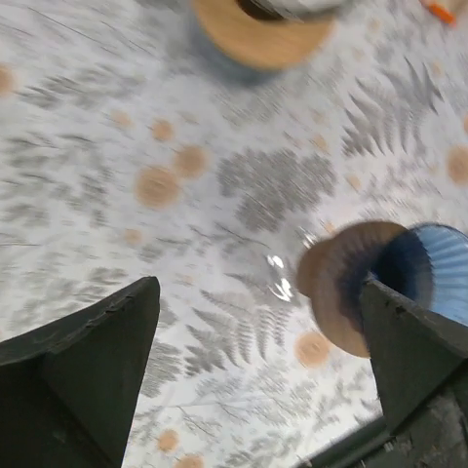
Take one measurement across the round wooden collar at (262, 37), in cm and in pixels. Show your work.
Real size ≈ 8.8 cm
Edges: (201, 27), (317, 47)
Apparent size = √((317 − 201)² + (47 − 27)²) = 118 px
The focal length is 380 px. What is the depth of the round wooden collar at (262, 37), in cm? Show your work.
Distance from the camera = focal length × real size ÷ apparent size = 380 × 8.8 ÷ 118 = 28.3 cm
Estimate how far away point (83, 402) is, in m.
0.086
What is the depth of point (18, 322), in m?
0.332
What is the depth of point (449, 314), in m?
0.254
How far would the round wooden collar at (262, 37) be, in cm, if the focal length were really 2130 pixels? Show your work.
Distance from the camera = focal length × real size ÷ apparent size = 2130 × 8.8 ÷ 118 = 158.8 cm
